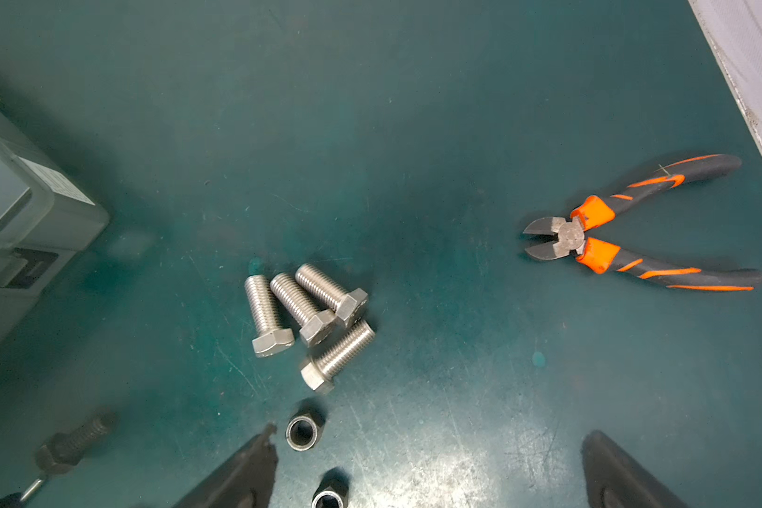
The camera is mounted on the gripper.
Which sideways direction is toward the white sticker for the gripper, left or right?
left
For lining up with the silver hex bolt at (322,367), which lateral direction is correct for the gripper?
left
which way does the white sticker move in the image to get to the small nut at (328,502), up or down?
down
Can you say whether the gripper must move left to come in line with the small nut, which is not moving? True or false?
True.
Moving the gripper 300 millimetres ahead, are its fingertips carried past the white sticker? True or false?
True.
